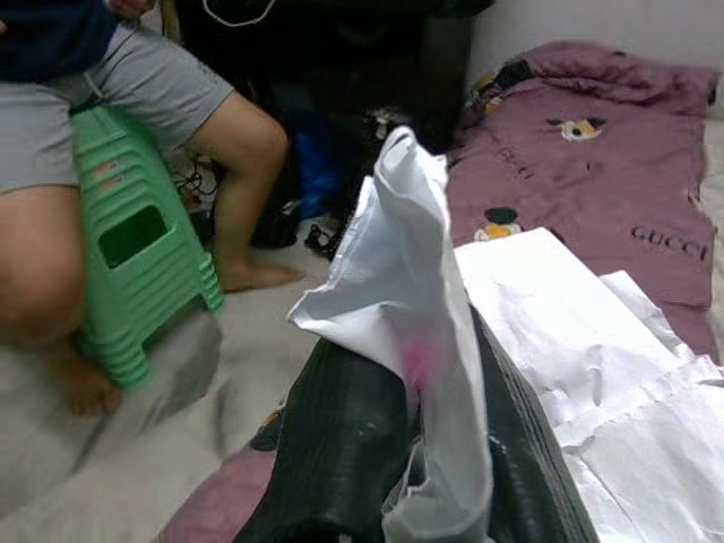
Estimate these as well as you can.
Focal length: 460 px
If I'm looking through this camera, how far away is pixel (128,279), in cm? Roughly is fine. 88 centimeters
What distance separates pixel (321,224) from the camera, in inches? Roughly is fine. 52 inches
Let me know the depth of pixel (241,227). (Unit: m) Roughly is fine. 1.01 meters
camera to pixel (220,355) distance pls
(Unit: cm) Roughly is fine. 108 centimeters
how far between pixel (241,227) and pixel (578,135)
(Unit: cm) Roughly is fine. 72 centimeters
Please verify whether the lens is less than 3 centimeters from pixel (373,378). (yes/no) no
